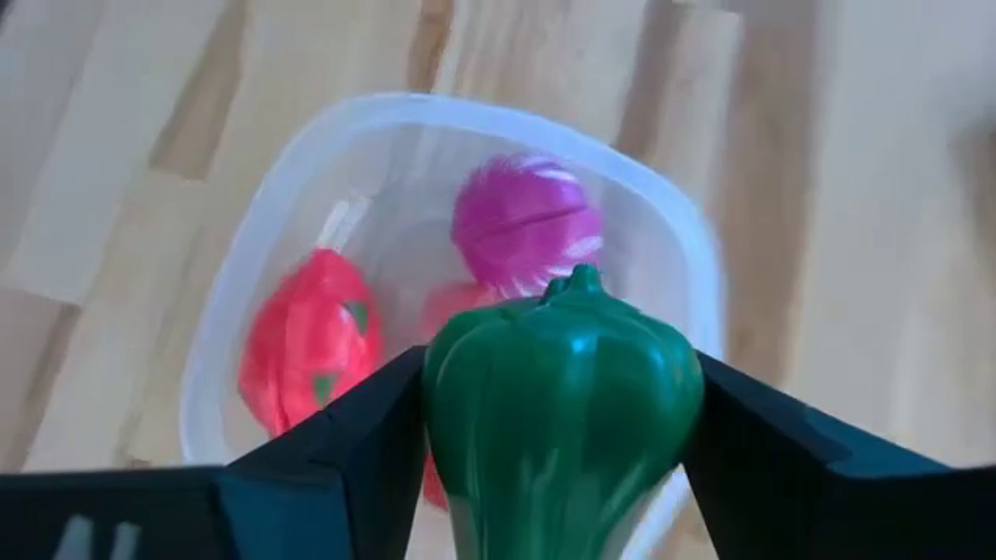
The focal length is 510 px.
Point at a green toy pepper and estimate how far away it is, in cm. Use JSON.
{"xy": [562, 375], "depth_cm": 7.5}
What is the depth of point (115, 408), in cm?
22.7
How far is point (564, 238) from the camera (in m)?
0.186
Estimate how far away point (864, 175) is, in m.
0.231
